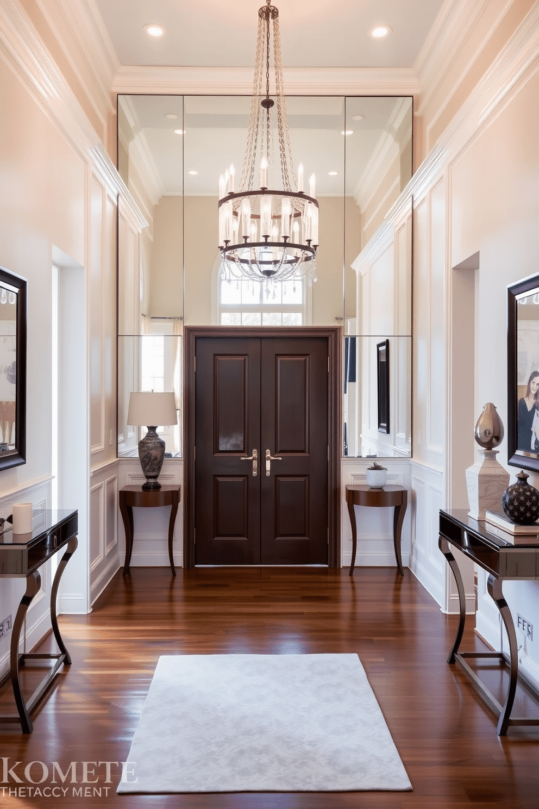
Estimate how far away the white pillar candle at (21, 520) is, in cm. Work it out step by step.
Edge pixels: (22, 502), (22, 534)
Actual size ≈ 15.2 cm
Apparent size = 534 − 502 = 32 px
Focal length ≈ 630 px
Distance from the camera = focal length × actual size / apparent size = 630 × 15.2 / 32 = 299.2 cm
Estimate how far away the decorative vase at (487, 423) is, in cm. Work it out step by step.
Edge pixels: (488, 402), (488, 449)
Actual size ≈ 25.6 cm
Apparent size = 449 − 402 = 47 px
Distance from the camera = focal length × actual size / apparent size = 630 × 25.6 / 47 = 343.1 cm
